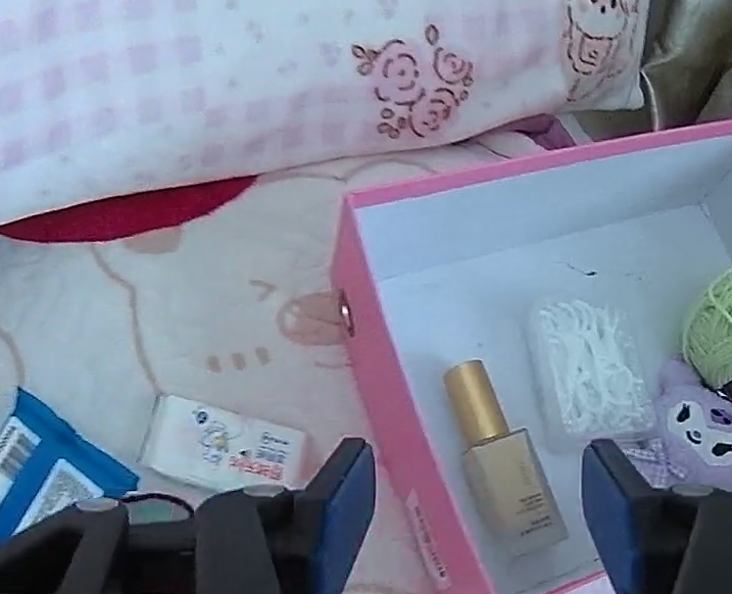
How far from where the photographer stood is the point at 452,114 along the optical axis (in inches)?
19.31

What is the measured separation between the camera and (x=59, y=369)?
0.41 m

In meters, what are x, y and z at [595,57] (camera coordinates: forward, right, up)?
(0.521, 0.165, 0.176)

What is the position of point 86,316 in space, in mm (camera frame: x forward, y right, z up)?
(423, -163, -12)

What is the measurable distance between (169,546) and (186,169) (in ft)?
1.20

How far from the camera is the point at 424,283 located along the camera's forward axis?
1.525ft

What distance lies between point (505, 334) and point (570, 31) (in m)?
0.22

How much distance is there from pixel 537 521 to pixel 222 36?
30.9 cm

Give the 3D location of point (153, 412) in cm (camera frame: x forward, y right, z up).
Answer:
(39.6, -11.5, -6.2)

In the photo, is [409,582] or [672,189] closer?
[409,582]

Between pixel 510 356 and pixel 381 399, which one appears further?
pixel 510 356

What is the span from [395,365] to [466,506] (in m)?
0.12

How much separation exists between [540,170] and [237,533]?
0.34 meters

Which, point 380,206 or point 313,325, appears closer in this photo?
point 380,206

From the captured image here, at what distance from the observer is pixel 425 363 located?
442 millimetres

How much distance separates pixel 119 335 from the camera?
422 millimetres

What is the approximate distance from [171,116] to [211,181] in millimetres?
64

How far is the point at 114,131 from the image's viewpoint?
384 millimetres

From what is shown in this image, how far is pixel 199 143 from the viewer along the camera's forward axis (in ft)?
1.40

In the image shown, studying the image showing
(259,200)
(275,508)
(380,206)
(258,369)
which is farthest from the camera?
(259,200)

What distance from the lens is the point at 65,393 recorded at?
405mm

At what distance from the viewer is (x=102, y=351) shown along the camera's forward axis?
1.368 ft

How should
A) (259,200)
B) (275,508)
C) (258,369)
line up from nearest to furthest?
(275,508)
(258,369)
(259,200)
